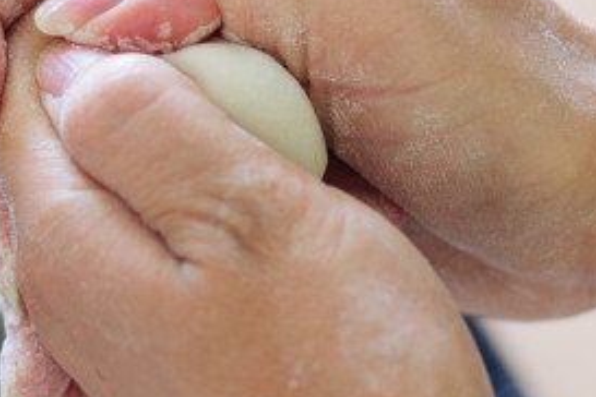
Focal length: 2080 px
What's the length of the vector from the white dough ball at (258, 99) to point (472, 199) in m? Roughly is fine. Approx. 0.06m
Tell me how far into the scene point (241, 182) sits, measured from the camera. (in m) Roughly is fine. Approx. 0.38m
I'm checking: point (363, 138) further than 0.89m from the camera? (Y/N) N
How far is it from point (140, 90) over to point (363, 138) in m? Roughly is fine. Approx. 0.06m
